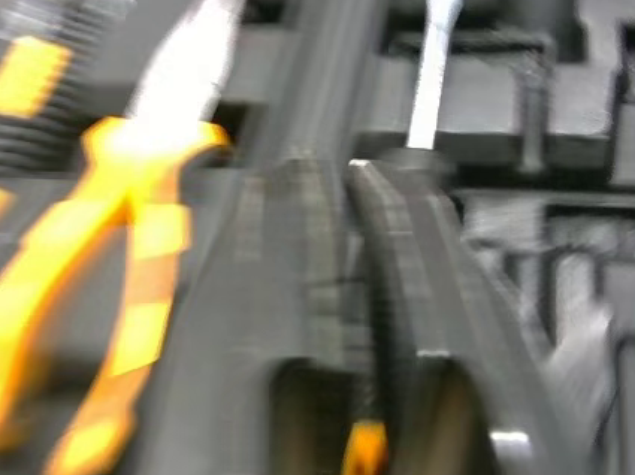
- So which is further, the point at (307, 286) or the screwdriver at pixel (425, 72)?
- The screwdriver at pixel (425, 72)
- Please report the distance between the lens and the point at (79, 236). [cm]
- 13.8 cm
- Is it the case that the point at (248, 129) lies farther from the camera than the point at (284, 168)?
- Yes
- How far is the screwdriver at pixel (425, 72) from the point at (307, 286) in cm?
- 10.8 cm
